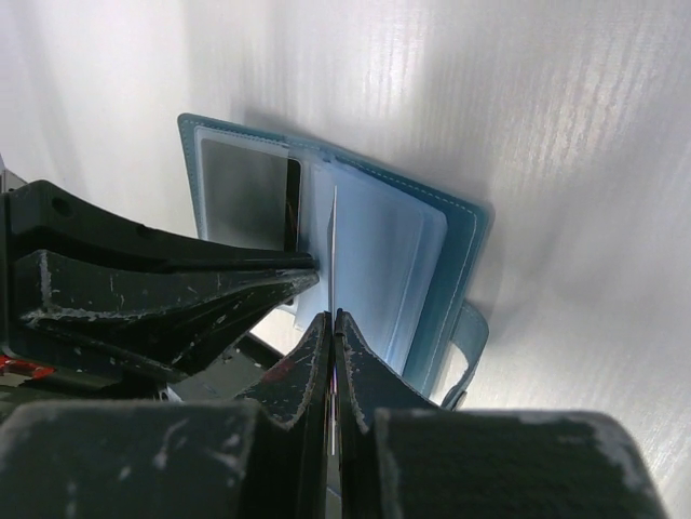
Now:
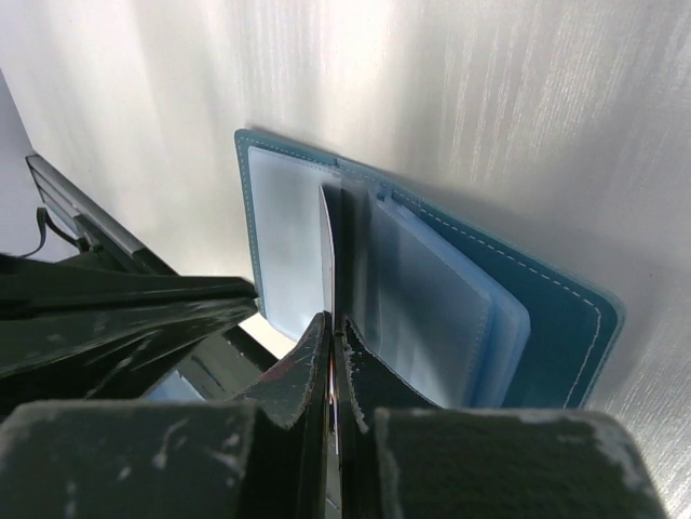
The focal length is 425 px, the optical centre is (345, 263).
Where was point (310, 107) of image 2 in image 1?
[248, 98]
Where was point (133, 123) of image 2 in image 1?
[109, 129]
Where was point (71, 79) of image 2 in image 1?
[53, 97]
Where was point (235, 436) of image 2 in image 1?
on the gripper
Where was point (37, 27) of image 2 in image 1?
[23, 54]
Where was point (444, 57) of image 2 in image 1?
[326, 57]
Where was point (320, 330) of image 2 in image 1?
on the gripper
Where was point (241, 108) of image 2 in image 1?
[199, 105]
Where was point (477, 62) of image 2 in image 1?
[344, 58]
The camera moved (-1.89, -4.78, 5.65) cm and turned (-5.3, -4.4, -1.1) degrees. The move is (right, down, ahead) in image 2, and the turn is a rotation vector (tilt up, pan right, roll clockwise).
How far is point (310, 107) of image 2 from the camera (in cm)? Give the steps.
Same point in image 1: (248, 98)
Lens distortion: small
Corrected for the turn = (248, 98) rotated by (5.3, 4.4, 1.1) degrees = (282, 52)
Parallax in y = 52 - 107 = -55 px
Pixels from centre = 52 - 263 = -211 px
Depth = (focal length × move down - pixels from centre × move ahead) / parallax = (425 × (-4.78) - (-211) × 5.65) / (-55) = (-2031.5 - (-1192.15)) / (-55) = -839.35 / (-55) = 15.3 cm
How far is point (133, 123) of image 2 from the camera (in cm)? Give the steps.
Same point in image 1: (109, 129)
Lens distortion: small
Corrected for the turn = (109, 129) rotated by (5.3, 4.4, 1.1) degrees = (146, 86)
Parallax in y = 86 - 123 = -37 px
Pixels from centre = 86 - 263 = -177 px
Depth = (focal length × move down - pixels from centre × move ahead) / parallax = (425 × (-4.78) - (-177) × 5.65) / (-37) = (-2031.5 - (-1000.05)) / (-37) = -1031.45 / (-37) = 27.9 cm
